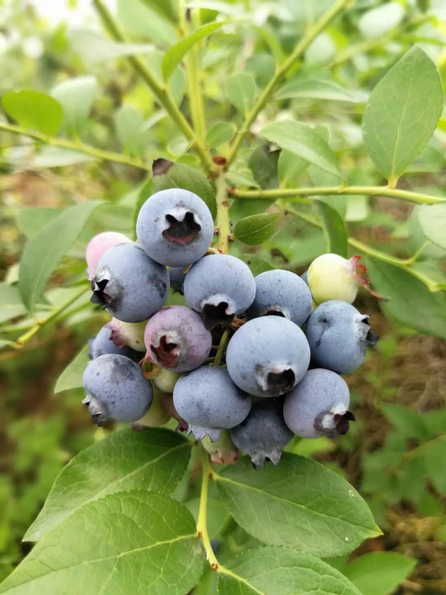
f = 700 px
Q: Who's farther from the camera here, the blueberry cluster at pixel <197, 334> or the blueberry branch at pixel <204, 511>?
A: blueberry branch
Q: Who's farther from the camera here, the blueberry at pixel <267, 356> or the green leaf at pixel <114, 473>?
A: green leaf
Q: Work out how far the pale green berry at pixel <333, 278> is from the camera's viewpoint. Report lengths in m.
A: 0.155
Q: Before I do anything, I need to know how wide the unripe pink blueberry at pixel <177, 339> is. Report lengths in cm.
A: 1.4
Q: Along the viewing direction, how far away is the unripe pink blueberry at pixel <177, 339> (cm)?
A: 13.6
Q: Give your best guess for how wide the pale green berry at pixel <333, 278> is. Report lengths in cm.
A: 1.2
